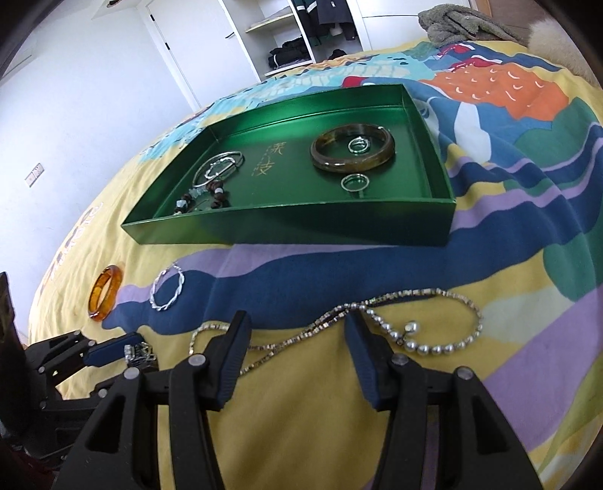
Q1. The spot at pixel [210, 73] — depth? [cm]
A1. 164.0 cm

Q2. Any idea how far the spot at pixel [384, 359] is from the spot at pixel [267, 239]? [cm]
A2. 10.4 cm

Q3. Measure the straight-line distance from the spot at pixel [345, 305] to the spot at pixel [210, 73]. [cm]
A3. 251.9 cm

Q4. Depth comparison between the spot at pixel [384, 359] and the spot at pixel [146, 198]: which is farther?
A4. the spot at pixel [146, 198]

